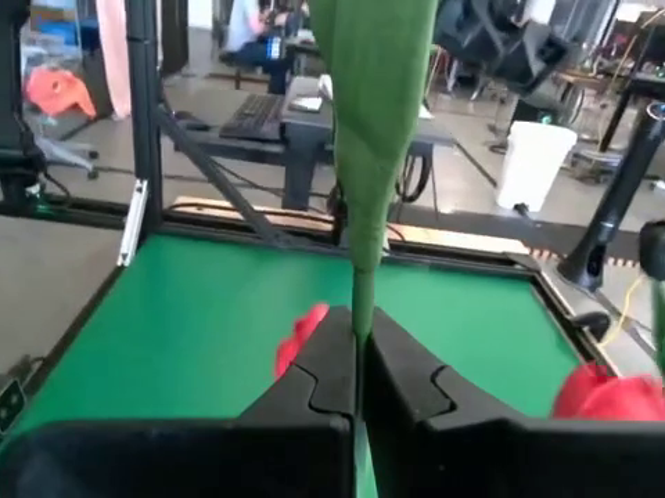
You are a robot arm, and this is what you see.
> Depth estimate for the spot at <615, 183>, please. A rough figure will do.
~261 cm
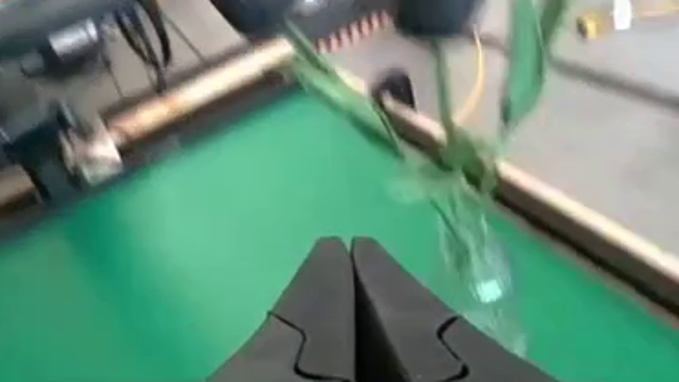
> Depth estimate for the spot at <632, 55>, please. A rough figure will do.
~246 cm
